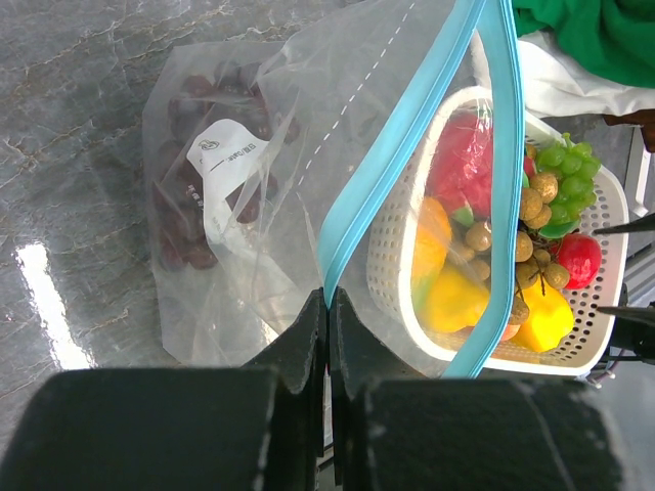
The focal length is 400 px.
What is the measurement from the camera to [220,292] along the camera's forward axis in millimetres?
317

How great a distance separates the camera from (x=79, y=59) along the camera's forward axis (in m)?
0.266

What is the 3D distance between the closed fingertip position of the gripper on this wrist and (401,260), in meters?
0.169

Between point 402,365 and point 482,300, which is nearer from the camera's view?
point 402,365

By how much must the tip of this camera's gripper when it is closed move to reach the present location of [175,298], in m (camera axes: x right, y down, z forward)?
(-0.119, 0.021, 0.157)

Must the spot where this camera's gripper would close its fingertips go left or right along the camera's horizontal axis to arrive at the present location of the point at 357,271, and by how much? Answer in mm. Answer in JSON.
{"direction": "right", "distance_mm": 24}

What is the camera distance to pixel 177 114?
0.295m

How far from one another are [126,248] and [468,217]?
28.4 centimetres

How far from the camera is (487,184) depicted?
35.3cm

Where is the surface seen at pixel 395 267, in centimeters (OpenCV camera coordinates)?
(4.9, 1.6, 31.6)

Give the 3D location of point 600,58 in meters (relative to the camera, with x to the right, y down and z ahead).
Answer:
(0.317, -0.223, 0.470)

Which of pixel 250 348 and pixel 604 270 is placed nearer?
pixel 250 348

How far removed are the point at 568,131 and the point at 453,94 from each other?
34.0 cm

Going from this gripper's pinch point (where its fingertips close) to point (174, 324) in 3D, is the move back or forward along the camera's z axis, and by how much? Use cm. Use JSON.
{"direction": "forward", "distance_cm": 15.8}

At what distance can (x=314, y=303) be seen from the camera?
0.129 metres

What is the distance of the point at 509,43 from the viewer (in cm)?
15.5

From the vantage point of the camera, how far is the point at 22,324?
0.847 ft

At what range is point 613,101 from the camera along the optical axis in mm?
483

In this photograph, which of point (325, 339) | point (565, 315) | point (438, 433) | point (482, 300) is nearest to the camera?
point (438, 433)

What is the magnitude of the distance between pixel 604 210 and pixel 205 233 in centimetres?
48.5

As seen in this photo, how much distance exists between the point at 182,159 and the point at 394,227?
0.171 meters

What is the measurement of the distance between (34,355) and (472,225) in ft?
1.157

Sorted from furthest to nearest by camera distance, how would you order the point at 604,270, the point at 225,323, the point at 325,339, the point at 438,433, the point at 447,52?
the point at 604,270 > the point at 225,323 > the point at 447,52 > the point at 325,339 > the point at 438,433

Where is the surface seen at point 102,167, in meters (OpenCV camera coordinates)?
(-0.160, -0.055, 0.277)

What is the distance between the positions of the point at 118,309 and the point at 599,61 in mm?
572

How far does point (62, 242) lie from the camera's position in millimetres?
267

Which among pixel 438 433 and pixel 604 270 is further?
pixel 604 270
